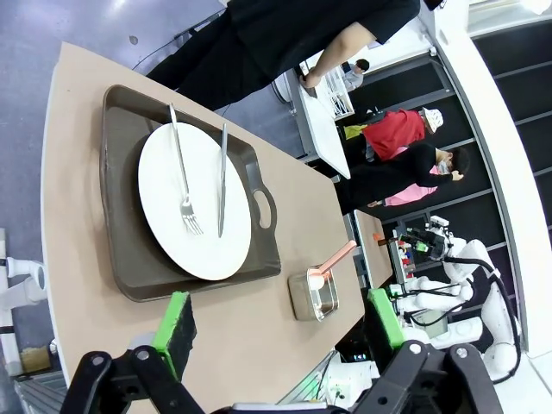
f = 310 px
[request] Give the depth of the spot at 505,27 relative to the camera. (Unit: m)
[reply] Approximately 3.058 metres.
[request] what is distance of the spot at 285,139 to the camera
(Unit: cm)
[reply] Approximately 318.7 centimetres.
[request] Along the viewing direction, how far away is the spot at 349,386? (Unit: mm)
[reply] Approximately 1014 millimetres.
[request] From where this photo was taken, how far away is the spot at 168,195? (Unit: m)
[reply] Approximately 0.426 metres.
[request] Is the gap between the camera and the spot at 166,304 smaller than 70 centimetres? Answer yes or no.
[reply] Yes.
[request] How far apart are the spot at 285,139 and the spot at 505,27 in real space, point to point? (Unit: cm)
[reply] Approximately 377.1 centimetres.
